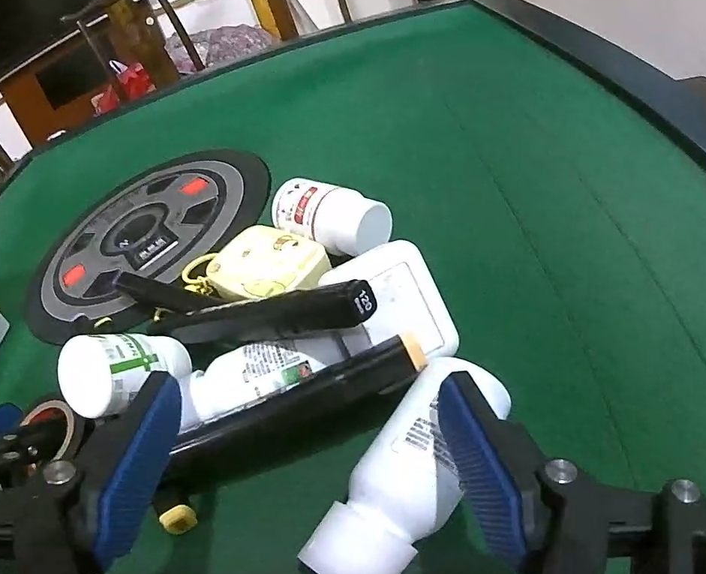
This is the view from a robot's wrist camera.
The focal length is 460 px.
**Question:** Now find how far the black marker at column 298, row 401 is from the white bottle at column 403, row 469.
1: 0.012m
2: 0.023m
3: 0.043m
**Answer:** 3

**Question:** Tell me whether the spot at pixel column 529, row 402 is closer to the camera than the white bottle at column 403, row 469.
1: No
2: Yes
**Answer:** 1

**Question:** Estimate the true distance between the spot at pixel column 647, row 153 and the spot at pixel column 529, row 402.
1: 0.188m
2: 0.399m
**Answer:** 1

**Question:** How much farther from the viewer is the spot at pixel column 97, row 278 than the black marker at column 298, row 401?
1: 0.149m
2: 0.235m
3: 0.370m
4: 0.583m
**Answer:** 1

**Question:** Need to know if the spot at pixel column 452, row 186 is further from the camera than the spot at pixel column 551, row 85.
1: Yes
2: No
**Answer:** 2

**Question:** what is distance of the spot at pixel column 427, row 431 to the camera
1: 0.435m
2: 0.809m
3: 0.234m
4: 0.126m
**Answer:** 4

**Question:** How far is the spot at pixel column 427, row 431 away from the spot at pixel column 551, row 85?
1: 0.183m
2: 0.318m
3: 0.553m
4: 0.963m
**Answer:** 2

